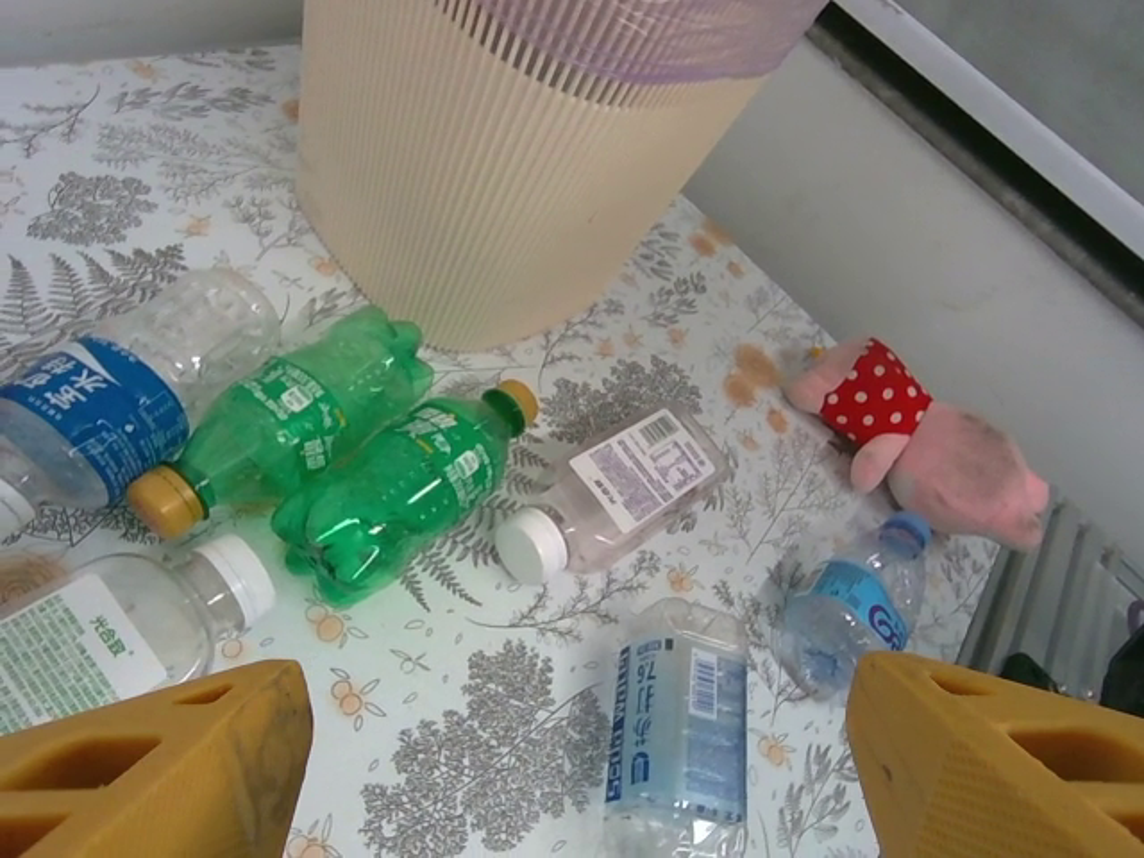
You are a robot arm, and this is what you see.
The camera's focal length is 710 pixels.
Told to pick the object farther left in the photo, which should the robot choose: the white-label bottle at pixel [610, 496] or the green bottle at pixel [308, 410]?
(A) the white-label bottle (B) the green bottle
B
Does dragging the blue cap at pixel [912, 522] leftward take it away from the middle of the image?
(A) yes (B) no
B
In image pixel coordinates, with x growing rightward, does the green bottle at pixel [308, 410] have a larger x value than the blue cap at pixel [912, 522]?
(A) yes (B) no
B
